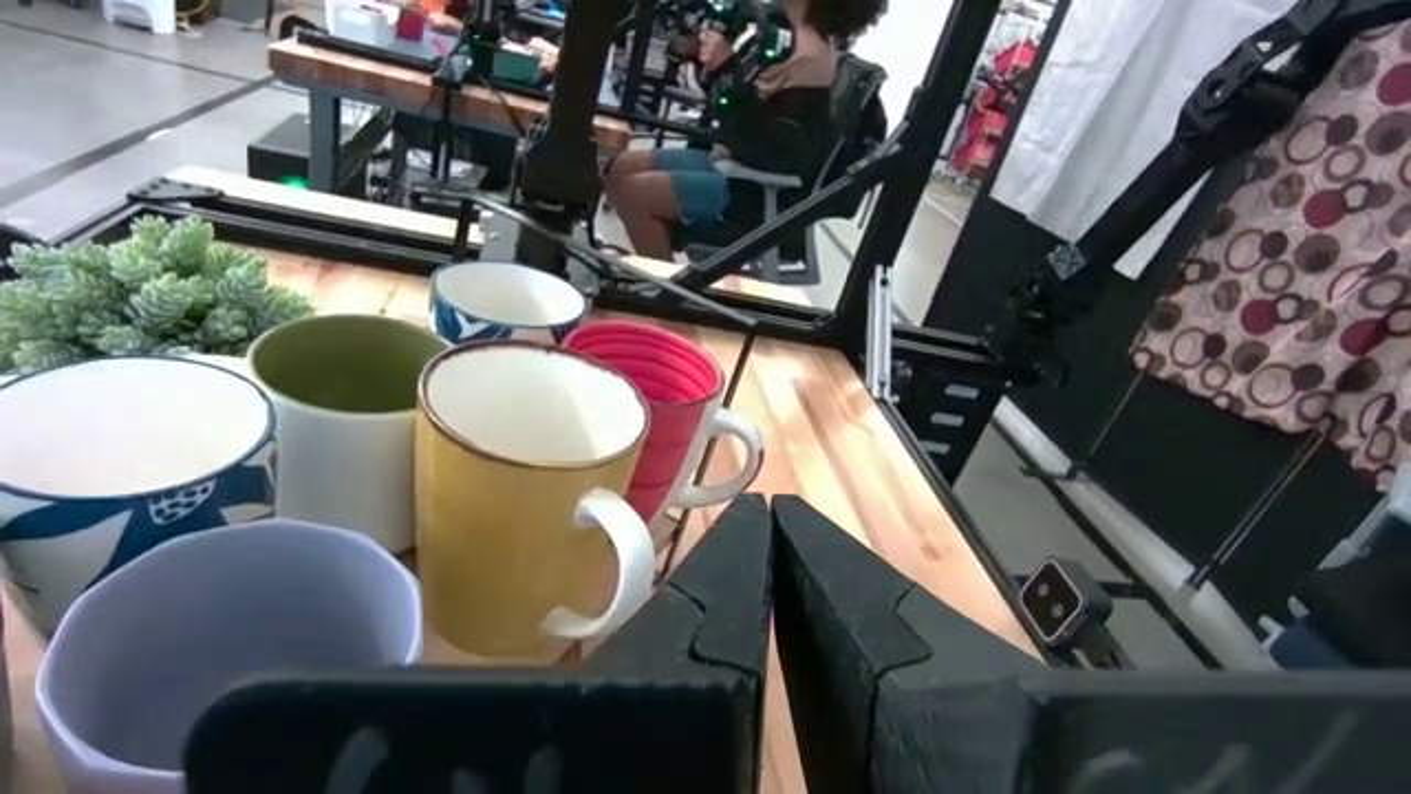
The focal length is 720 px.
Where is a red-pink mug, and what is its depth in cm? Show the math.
Position in the image: (664, 362)
Edge pixels: (635, 323), (709, 505)
Apparent span = sqrt((709 - 635)^2 + (505 - 323)^2) = 196 px
Real span: about 11.0 cm
Distance = focal length * real span / apparent span = 720 * 11.0 / 196 = 40.4 cm
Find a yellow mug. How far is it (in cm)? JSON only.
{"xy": [532, 417], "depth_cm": 30.9}
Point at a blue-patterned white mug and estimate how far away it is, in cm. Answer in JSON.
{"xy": [139, 433], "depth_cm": 23.7}
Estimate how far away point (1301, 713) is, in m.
0.036
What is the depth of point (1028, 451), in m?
2.711
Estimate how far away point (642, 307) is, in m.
0.781
